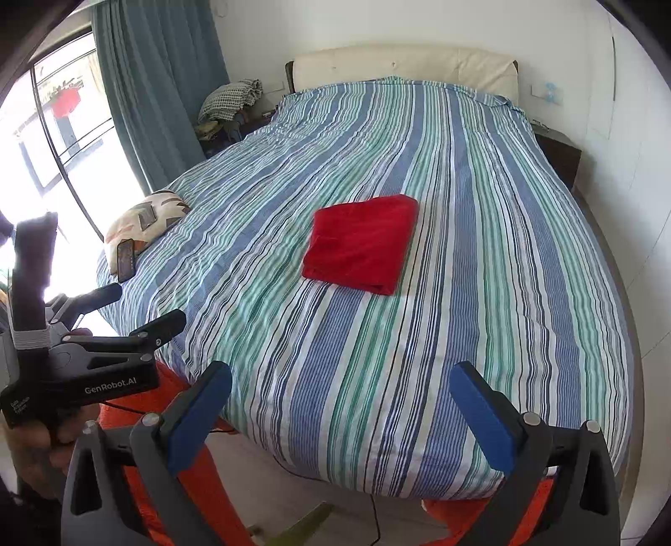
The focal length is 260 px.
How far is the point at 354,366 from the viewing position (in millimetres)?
364

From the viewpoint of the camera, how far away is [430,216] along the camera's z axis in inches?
21.78

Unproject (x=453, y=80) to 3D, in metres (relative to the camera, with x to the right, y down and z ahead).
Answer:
(0.715, -1.307, 1.110)

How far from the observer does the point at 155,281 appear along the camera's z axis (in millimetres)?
573

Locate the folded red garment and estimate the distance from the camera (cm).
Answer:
(360, 243), 48.7 cm

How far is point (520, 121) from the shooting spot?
3.266 feet

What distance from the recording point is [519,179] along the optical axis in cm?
62.2

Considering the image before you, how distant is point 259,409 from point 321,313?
194 mm

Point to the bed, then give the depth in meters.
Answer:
(524, 269), 0.419 meters

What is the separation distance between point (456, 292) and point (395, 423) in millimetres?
242

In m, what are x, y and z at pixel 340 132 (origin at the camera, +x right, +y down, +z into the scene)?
(0.003, -0.762, 1.104)

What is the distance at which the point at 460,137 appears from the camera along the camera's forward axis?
36.10 inches

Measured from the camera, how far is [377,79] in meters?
1.286

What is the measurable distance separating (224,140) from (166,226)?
171.7 cm

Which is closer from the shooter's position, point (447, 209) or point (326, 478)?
point (326, 478)

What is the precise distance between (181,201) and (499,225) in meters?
1.042

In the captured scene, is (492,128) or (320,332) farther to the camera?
(492,128)

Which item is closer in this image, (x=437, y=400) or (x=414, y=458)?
(x=414, y=458)

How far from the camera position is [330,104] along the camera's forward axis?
135.0cm
